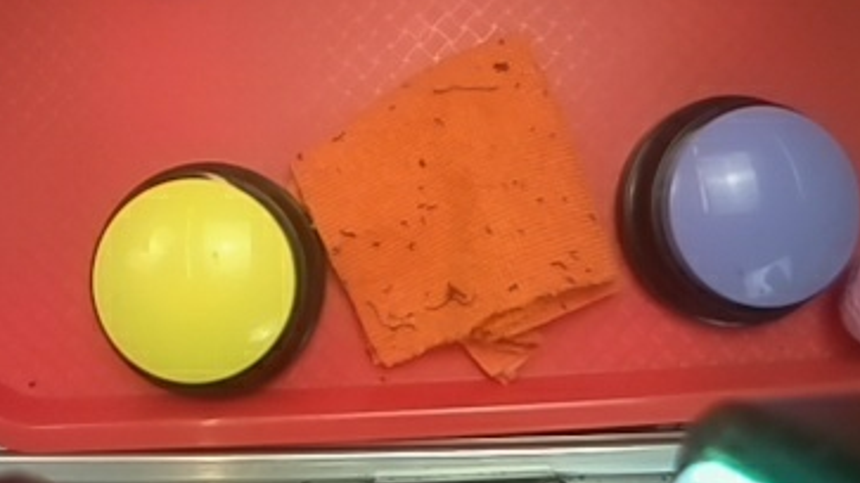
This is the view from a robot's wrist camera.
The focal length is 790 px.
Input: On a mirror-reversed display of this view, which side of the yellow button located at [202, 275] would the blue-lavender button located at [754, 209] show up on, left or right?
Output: left
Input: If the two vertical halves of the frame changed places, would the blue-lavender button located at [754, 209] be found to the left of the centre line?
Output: yes
